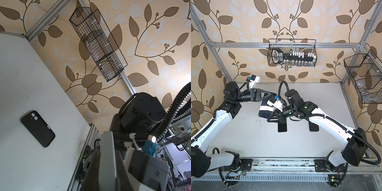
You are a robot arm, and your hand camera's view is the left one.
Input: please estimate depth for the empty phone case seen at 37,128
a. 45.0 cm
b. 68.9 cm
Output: a. 45.0 cm
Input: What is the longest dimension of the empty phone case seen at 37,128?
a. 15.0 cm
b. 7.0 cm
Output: a. 15.0 cm
